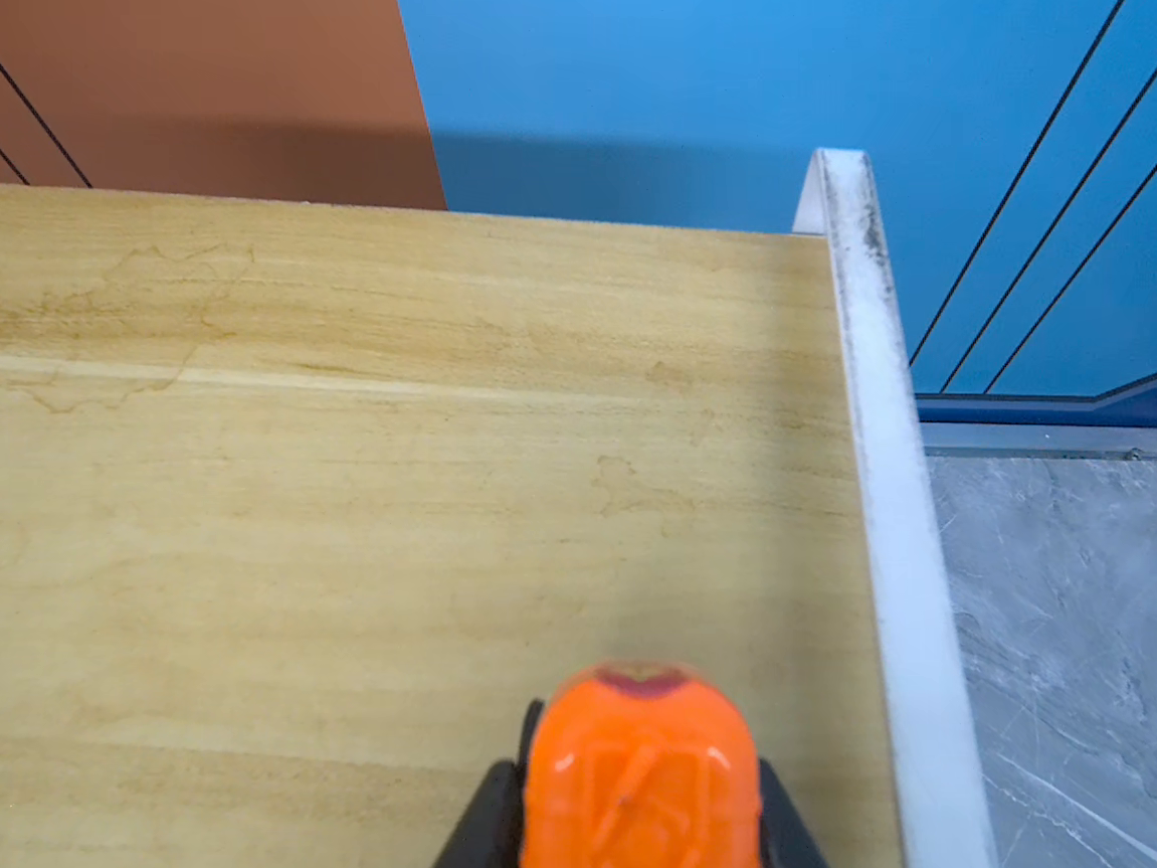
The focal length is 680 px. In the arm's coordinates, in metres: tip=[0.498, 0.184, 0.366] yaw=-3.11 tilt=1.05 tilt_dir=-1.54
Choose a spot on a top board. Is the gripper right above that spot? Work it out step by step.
Top board: at (208, 501)
Where the gripper would land: (620, 793)
Gap right in the picture: about -0.082 m
Gap up in the picture: about 0.051 m
Picture right, in the arm's axes = (cos(yaw), sin(yaw)) = (cos(-3.11), sin(-3.11)) = (-1.000, -0.032)
Picture up, in the arm's axes = (-sin(yaw), cos(yaw)) = (0.032, -1.000)
Move = gap right * picture right + gap up * picture up = -0.082 * (-1.000, -0.032) + 0.051 * (0.032, -1.000) = (0.084, -0.048) m
New position = tip + move = (0.498, 0.184) + (0.084, -0.048) = (0.582, 0.136) m
Distance to move = sqrt(0.084^2 + (-0.048)^2) = 0.097 m
Lined up (within 0.02 m)? 0.097 >= 0.02, so no
